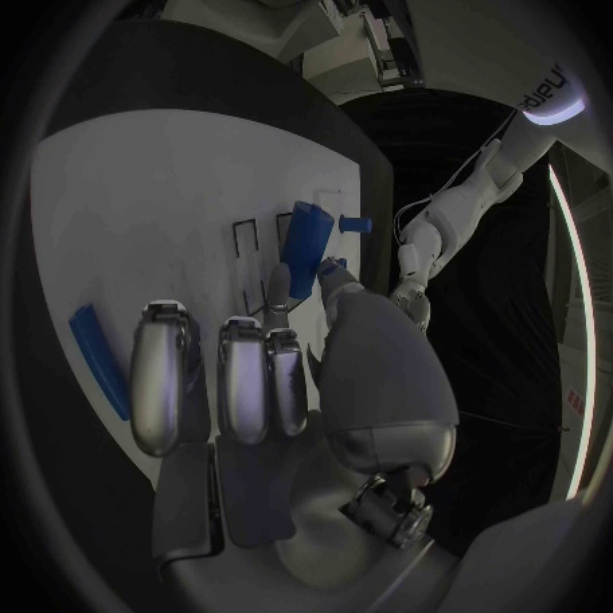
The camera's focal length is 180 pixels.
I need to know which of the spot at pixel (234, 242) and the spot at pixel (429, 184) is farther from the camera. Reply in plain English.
It would be the spot at pixel (429, 184).
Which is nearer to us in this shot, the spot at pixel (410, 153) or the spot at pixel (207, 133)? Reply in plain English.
The spot at pixel (207, 133) is closer to the camera.
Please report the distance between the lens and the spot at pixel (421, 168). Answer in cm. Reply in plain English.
It's roughly 83.5 centimetres from the lens.
